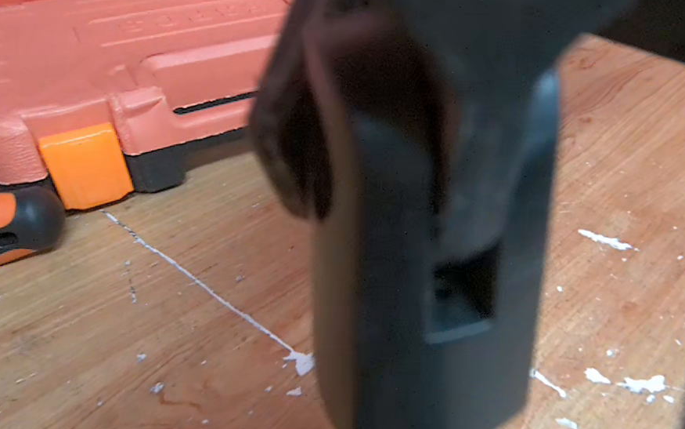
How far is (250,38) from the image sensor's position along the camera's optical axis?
355 mm

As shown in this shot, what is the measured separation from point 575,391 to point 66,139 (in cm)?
26.7

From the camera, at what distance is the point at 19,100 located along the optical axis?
0.293 meters

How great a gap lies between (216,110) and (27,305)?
0.133 m

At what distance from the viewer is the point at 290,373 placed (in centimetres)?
22.2

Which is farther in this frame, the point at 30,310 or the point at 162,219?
the point at 162,219

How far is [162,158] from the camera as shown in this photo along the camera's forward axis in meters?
0.310

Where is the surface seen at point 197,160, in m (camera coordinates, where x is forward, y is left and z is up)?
(0.344, 0.088, 0.031)

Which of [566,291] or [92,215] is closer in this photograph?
[566,291]

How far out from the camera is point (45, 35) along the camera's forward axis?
0.360m

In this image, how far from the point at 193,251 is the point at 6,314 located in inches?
3.28

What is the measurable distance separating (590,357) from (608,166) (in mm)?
162

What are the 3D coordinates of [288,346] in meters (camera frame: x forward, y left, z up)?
(0.234, 0.022, -0.054)

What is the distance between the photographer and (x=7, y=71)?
1.052 feet

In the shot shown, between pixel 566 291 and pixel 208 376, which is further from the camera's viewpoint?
pixel 566 291

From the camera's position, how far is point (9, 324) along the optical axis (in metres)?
0.253

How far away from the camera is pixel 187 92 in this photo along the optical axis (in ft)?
1.048

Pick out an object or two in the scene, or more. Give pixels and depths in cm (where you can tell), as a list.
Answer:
- slotted joint (448, 299)
- orange case (132, 56): 33.6 cm
